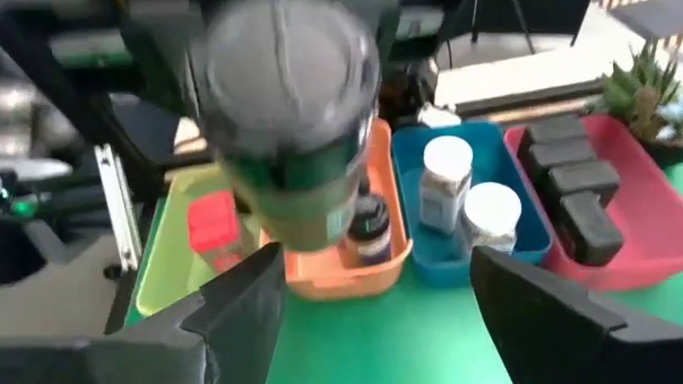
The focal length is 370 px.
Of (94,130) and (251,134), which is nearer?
(251,134)

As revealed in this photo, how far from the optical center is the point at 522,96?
21.34 inches

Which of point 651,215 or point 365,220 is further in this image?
point 651,215

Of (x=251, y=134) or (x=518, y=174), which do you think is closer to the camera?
(x=251, y=134)

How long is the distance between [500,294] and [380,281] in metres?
0.269

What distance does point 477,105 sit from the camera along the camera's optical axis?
0.546 metres

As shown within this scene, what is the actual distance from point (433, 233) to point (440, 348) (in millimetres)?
131

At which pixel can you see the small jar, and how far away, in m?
[368,235], 0.327 m

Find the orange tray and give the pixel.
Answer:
(331,281)

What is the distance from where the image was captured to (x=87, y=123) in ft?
1.361

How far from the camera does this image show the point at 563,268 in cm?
32.5

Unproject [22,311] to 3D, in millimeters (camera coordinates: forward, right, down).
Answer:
(1387, -1213, 453)

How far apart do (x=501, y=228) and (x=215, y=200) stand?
0.924 feet

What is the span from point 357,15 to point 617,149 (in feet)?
1.335

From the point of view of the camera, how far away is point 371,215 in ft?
1.062

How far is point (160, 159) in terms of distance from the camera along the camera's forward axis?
0.523 meters

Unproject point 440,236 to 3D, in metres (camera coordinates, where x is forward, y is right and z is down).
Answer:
(0.423, 0.115, 0.052)

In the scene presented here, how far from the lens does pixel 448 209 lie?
0.384m

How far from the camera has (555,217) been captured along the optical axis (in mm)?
348
